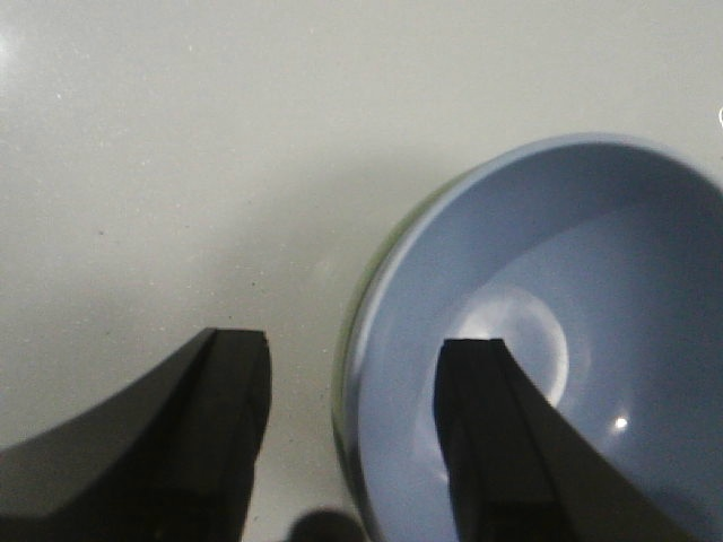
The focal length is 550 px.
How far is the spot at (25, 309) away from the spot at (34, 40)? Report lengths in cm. roughly 8.7 cm
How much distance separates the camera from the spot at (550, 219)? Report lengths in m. roughly 0.177 m
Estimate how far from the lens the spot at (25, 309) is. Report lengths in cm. roughly 17.8 cm
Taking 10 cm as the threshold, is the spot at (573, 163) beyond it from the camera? yes
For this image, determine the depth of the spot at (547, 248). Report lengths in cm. roughly 18.9 cm
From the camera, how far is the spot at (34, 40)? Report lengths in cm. roughly 18.0 cm
